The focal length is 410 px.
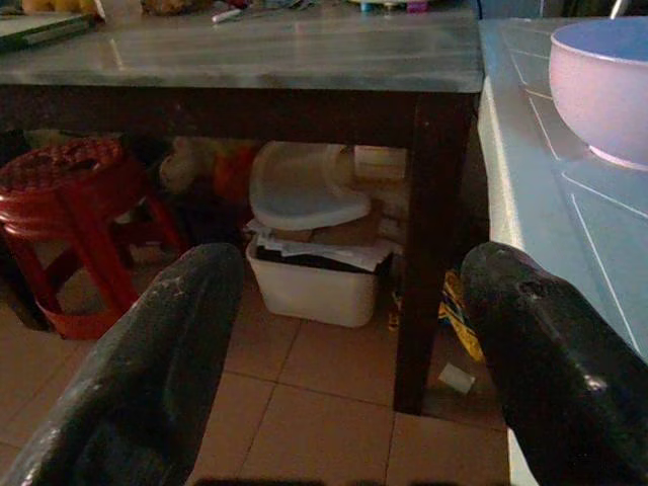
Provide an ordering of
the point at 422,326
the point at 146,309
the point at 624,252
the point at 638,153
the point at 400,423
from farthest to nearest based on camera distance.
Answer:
the point at 400,423, the point at 422,326, the point at 638,153, the point at 624,252, the point at 146,309

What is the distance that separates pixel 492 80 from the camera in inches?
14.89

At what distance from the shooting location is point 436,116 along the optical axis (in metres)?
0.434

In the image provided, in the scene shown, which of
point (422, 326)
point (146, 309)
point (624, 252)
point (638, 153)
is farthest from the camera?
point (422, 326)

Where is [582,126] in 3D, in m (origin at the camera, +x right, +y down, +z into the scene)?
(0.145, -0.067, 0.228)

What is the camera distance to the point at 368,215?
0.926 meters

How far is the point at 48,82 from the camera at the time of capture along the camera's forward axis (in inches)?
20.73

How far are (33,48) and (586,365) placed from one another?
0.834 meters

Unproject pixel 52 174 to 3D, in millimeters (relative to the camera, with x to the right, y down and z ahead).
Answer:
(-546, -140, 813)

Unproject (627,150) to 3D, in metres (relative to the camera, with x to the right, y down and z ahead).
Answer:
(0.162, -0.051, 0.217)

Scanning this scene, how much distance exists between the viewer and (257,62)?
1.579ft

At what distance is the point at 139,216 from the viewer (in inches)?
43.18

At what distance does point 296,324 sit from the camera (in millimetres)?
1003

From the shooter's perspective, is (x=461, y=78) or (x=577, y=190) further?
(x=461, y=78)

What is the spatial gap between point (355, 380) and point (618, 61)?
2.614 ft

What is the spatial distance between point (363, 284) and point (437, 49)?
515mm

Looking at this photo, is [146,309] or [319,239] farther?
[319,239]

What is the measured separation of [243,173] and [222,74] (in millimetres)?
619

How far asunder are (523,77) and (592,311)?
380mm

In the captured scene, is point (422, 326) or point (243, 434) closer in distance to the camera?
point (422, 326)

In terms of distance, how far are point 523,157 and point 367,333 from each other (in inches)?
30.02

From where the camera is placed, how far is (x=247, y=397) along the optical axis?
0.875 m

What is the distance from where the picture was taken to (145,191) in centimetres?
91.3
